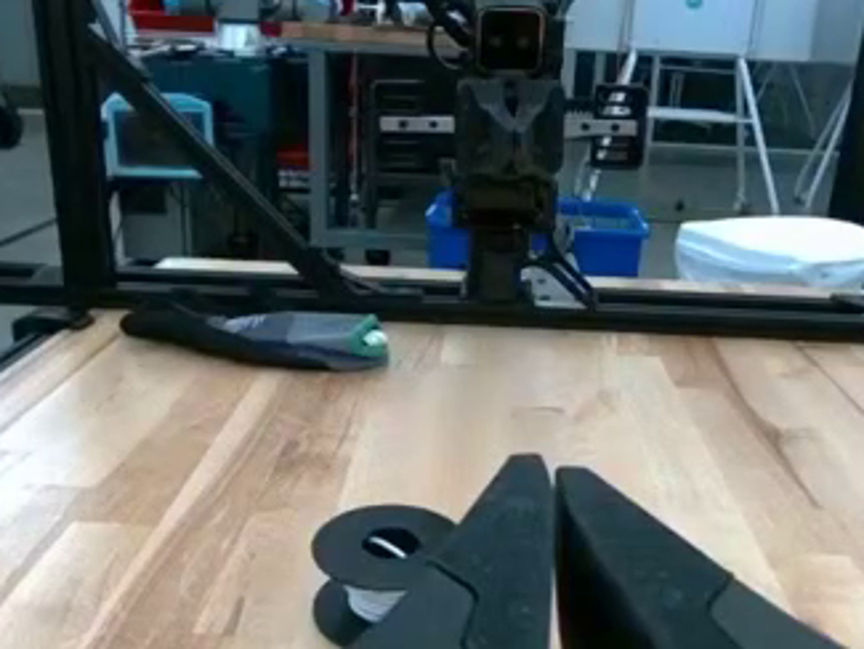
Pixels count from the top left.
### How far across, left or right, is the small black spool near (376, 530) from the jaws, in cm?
5.3 centimeters left.

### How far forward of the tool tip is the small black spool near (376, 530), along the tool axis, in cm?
23.3 centimeters.

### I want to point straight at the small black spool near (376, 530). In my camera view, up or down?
Down.

